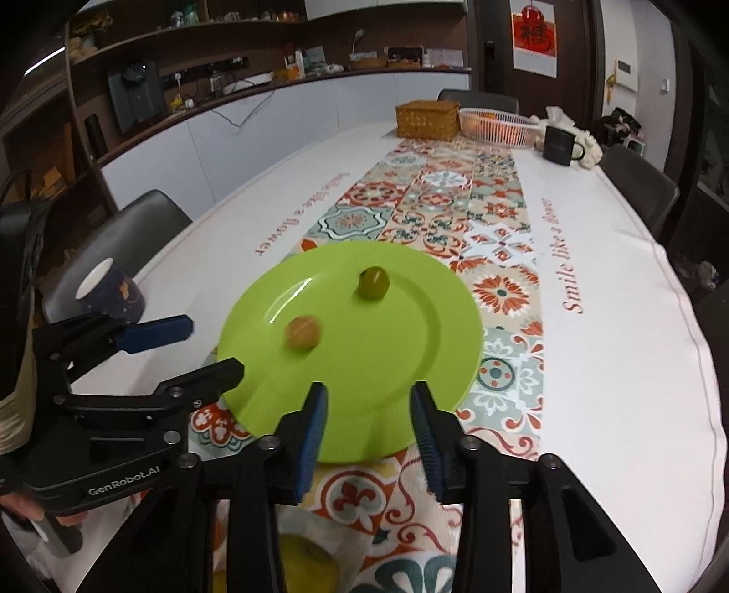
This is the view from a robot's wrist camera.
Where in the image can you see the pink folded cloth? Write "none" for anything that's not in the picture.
none
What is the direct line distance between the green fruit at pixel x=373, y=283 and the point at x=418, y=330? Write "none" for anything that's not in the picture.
about 5.6 centimeters
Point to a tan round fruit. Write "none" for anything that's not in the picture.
x=302, y=333
